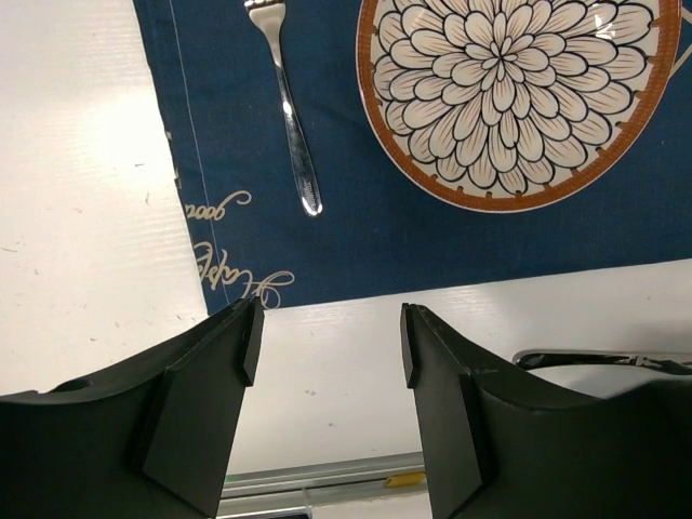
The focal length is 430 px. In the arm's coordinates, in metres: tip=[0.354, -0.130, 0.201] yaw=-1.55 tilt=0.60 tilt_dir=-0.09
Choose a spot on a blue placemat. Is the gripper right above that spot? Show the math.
Blue placemat: pixel (383, 238)
Spot straight below the gripper: (321, 216)
Gap right in the image ≈ 0.048 m
Gap up in the image ≈ -0.017 m
Image right, in the arm's axes = (cos(yaw), sin(yaw)) = (cos(-1.55), sin(-1.55)) = (0.021, -1.000)
Image up, in the arm's axes = (-sin(yaw), cos(yaw)) = (1.000, 0.021)
Move = gap right × image right + gap up × image up = 0.048 × (0.021, -1.000) + (-0.017) × (1.000, 0.021) = (-0.016, -0.048) m
Goal = tip + move = (0.354, -0.130) + (-0.016, -0.048) = (0.338, -0.178) m
Length of the move = √((-0.016)² + (-0.048)²) = 0.051 m
Lined up (within 0.02 m)? 0.051 ≥ 0.02, so no
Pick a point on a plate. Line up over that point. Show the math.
Plate: pixel (503, 103)
Spot straight below the gripper: (321, 216)
Gap right in the image ≈ 0.130 m
Gap up in the image ≈ 0.083 m
Image right, in the arm's axes = (cos(yaw), sin(yaw)) = (cos(-1.55), sin(-1.55)) = (0.021, -1.000)
Image up, in the arm's axes = (-sin(yaw), cos(yaw)) = (1.000, 0.021)
Move = gap right × image right + gap up × image up = 0.130 × (0.021, -1.000) + 0.083 × (1.000, 0.021) = (0.086, -0.128) m
Goal = tip + move = (0.354, -0.130) + (0.086, -0.128) = (0.440, -0.258) m
Length of the move = √(0.086² + (-0.128)²) = 0.154 m
Lined up before moving (within 0.02 m)? 0.154 ≥ 0.02, so no
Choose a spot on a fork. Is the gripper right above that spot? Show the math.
Fork: pixel (267, 24)
Spot straight below the gripper: (321, 216)
Gap right in the image ≈ -0.035 m
Gap up in the image ≈ 0.133 m
Image right, in the arm's axes = (cos(yaw), sin(yaw)) = (cos(-1.55), sin(-1.55)) = (0.021, -1.000)
Image up, in the arm's axes = (-sin(yaw), cos(yaw)) = (1.000, 0.021)
Move = gap right × image right + gap up × image up = -0.035 × (0.021, -1.000) + 0.133 × (1.000, 0.021) = (0.132, 0.038) m
Goal = tip + move = (0.354, -0.130) + (0.132, 0.038) = (0.486, -0.092) m
Length of the move = √(0.132² + 0.038²) = 0.137 m
Lined up (within 0.02 m)? 0.137 ≥ 0.02, so no
